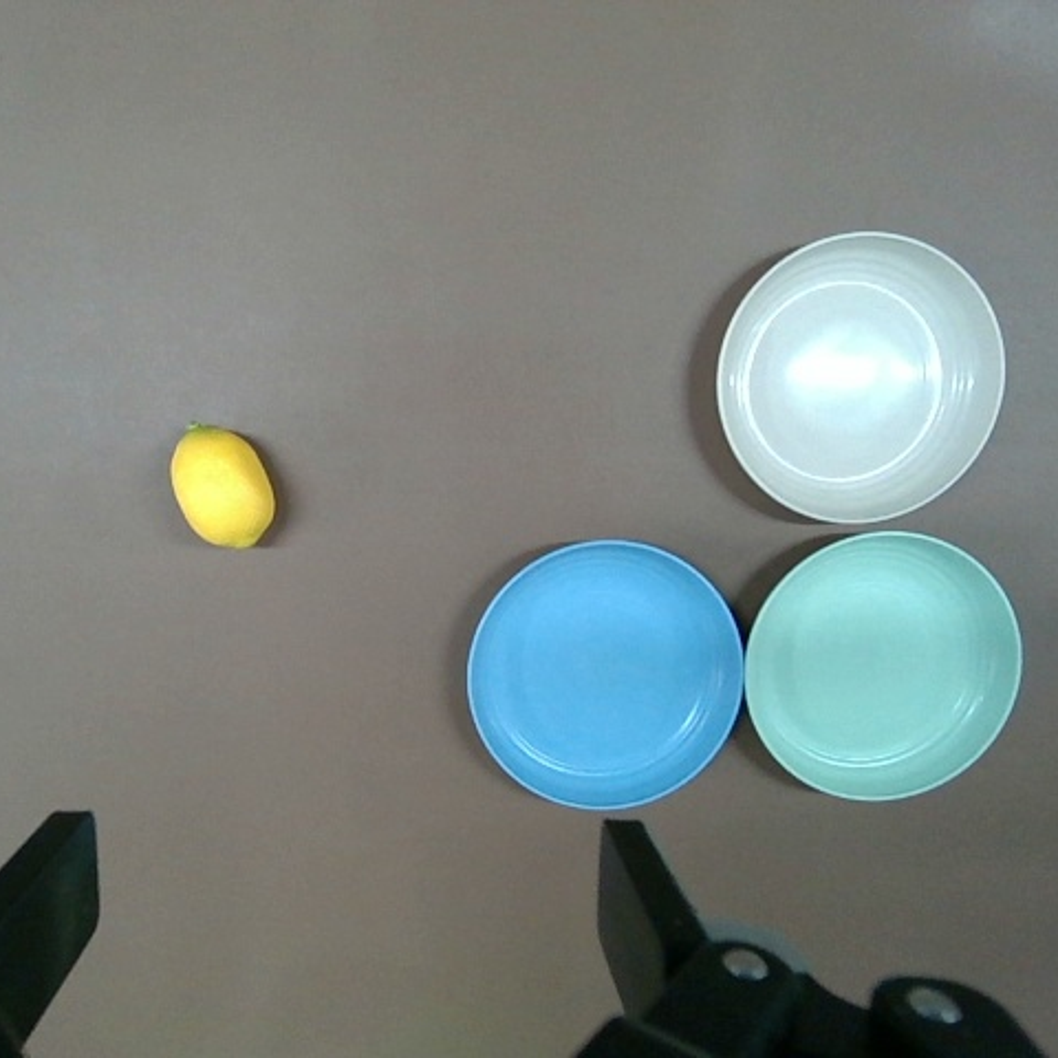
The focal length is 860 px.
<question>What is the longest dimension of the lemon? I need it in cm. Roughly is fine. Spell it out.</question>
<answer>nine centimetres</answer>
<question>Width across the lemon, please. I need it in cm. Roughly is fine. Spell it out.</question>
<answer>six centimetres</answer>
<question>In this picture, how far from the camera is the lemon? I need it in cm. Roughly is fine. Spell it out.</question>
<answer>fifty-seven centimetres</answer>
